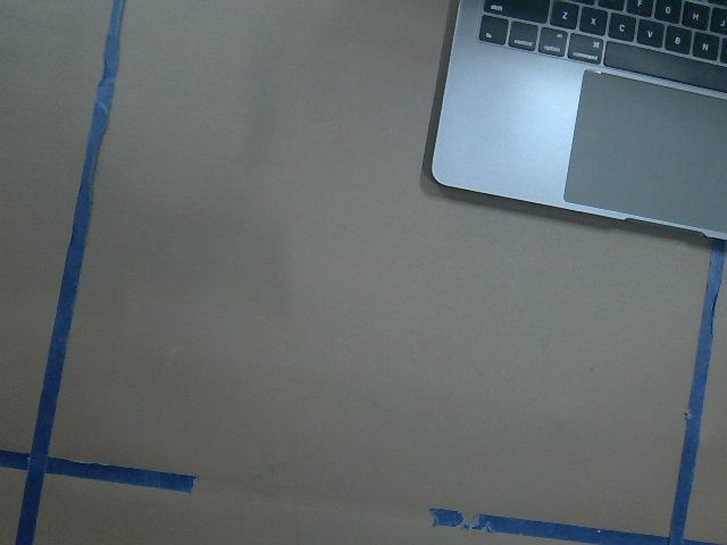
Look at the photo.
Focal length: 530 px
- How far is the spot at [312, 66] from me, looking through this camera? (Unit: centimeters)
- 32.9 cm
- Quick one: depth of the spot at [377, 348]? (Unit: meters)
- 0.327 m
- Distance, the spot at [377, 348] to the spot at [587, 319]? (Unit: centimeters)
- 13.5 cm
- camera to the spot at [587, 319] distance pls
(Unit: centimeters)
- 33.7 cm
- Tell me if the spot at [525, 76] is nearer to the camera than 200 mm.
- no
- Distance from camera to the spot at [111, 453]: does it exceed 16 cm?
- yes
